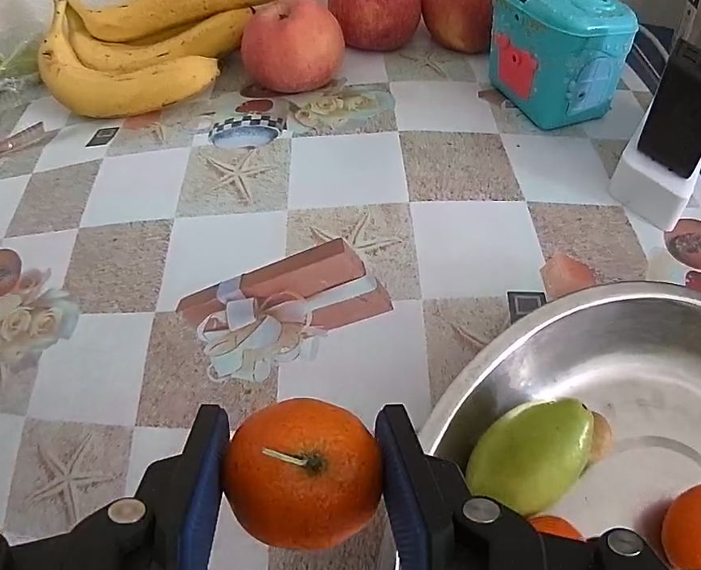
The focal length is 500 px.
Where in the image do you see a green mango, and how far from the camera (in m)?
[529,456], 0.152 m

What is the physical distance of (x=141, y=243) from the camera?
261 mm

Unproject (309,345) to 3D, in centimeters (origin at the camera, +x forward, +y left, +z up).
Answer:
(22.2, 1.9, -2.7)

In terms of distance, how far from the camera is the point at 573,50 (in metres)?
0.243

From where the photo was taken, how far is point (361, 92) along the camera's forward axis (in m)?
0.327

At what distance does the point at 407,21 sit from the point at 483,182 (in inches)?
6.20

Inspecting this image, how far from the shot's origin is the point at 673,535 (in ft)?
0.479

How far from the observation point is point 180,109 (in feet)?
1.099

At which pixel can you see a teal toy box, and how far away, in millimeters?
(561, 50), 245 millimeters

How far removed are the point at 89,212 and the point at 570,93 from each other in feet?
1.018

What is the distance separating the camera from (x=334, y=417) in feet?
0.354

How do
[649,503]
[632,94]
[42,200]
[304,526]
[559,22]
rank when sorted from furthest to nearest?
[632,94], [42,200], [559,22], [649,503], [304,526]

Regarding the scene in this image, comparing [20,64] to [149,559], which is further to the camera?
[20,64]

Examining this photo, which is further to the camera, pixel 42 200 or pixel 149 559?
pixel 42 200

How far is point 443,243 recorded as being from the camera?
0.248 m

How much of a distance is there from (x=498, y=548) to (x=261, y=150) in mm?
270

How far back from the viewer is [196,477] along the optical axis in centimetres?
8.6

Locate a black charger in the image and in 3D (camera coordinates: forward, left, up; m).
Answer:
(674, 142), at (0.221, -0.180, 0.077)

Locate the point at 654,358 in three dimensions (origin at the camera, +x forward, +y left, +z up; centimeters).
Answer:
(19.9, -14.4, -3.3)

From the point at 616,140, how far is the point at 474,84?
109mm
